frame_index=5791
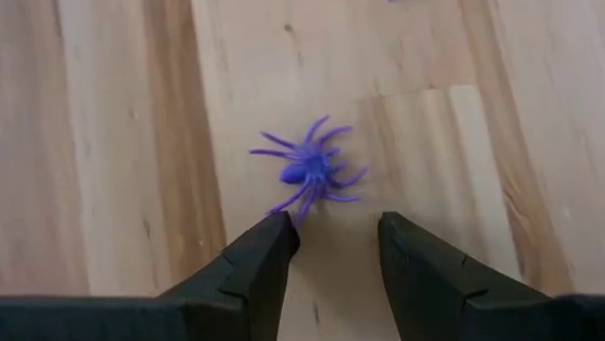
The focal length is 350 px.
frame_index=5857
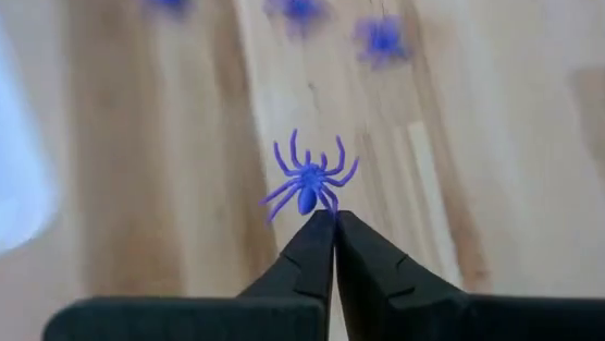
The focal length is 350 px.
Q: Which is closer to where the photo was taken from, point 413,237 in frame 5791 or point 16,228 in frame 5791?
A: point 413,237 in frame 5791
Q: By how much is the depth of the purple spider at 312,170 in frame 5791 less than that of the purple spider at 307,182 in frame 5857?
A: 6.9 centimeters
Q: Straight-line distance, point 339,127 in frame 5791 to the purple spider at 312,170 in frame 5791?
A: around 1.6 centimeters
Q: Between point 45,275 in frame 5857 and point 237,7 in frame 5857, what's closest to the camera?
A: point 45,275 in frame 5857
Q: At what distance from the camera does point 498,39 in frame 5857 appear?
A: around 20.0 centimeters
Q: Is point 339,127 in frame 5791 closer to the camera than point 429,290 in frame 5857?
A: nope
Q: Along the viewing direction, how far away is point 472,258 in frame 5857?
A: around 17.8 centimeters
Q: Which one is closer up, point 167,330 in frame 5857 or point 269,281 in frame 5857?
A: point 167,330 in frame 5857
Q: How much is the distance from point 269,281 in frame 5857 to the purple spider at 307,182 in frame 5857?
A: around 11.0 centimeters
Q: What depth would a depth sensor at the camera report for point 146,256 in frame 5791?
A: around 10.4 centimeters
